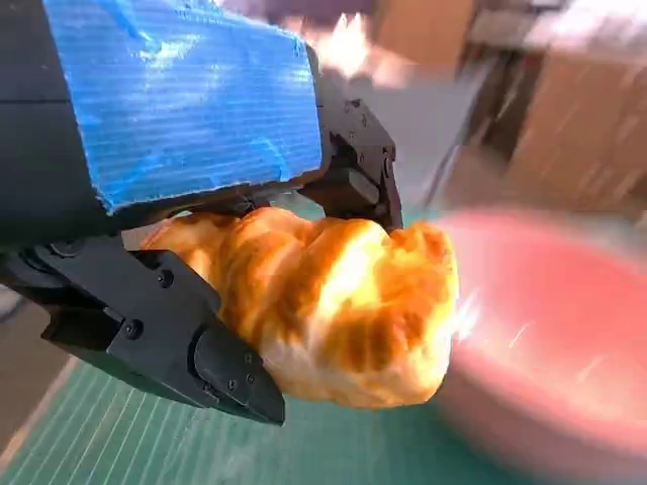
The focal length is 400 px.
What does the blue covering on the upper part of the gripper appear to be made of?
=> It appears to be made of adhesive tape.
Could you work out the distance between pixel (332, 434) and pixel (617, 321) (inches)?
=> 8.6
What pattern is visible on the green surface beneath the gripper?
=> The green surface has a pattern of parallel lines or ridges.
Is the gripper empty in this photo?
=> No, it is not.
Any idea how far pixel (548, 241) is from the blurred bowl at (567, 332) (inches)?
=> 3.0
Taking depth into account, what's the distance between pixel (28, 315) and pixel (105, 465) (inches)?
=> 6.1
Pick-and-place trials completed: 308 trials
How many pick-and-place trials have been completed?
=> 308 trials
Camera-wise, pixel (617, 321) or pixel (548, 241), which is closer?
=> pixel (617, 321)
